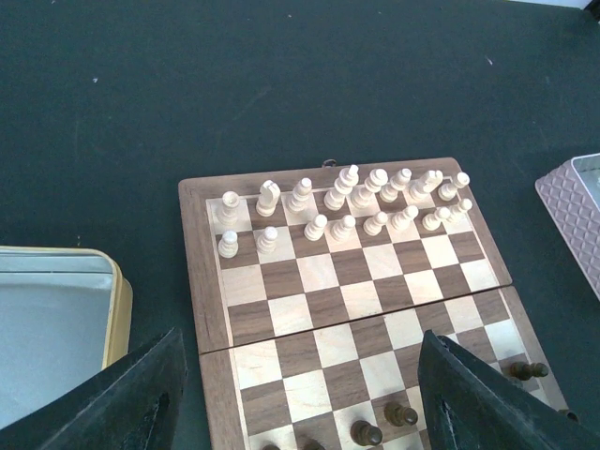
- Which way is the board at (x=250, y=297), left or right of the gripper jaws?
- The board at (x=250, y=297)? left.
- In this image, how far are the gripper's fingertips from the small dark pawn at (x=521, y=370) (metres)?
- 0.287 m.
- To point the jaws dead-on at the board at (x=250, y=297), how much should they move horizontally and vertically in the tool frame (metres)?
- Go 0.042 m to the left and 0.099 m down.
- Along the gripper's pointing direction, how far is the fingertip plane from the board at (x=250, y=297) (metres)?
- Roughly 0.158 m.
